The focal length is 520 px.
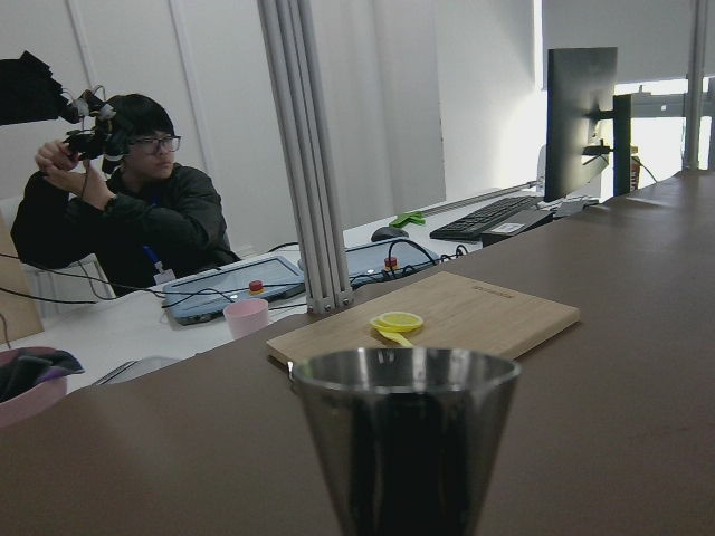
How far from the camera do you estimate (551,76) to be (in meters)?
1.06

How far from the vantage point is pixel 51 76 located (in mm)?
1050

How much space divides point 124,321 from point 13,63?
0.55 m

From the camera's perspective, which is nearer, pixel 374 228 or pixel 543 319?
pixel 543 319

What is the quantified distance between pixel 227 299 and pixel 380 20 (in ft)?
6.89

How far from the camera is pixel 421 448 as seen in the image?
0.654 feet

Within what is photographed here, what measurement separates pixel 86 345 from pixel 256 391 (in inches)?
23.60

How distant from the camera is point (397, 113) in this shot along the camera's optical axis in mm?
2787

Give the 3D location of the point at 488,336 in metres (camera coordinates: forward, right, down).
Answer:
(0.617, 0.155, 0.078)

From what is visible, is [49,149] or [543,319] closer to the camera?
[543,319]

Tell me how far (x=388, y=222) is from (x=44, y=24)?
5.654ft

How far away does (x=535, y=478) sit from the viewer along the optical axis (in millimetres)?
418

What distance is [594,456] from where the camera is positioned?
1.429ft

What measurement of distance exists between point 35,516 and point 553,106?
1086mm

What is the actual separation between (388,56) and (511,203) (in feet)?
4.74

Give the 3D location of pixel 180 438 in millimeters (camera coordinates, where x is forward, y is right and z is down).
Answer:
(522, -179, 168)

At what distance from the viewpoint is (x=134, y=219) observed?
1.37 metres

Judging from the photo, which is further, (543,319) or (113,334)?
(113,334)

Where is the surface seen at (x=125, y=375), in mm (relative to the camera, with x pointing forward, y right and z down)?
(805, -360, 162)

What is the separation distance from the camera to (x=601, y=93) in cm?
129.7

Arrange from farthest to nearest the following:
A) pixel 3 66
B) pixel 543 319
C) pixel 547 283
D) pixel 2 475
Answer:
pixel 3 66, pixel 547 283, pixel 543 319, pixel 2 475

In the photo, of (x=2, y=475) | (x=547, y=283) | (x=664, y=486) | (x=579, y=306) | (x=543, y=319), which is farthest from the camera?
(x=547, y=283)

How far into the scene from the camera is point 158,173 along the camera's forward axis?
1.55m
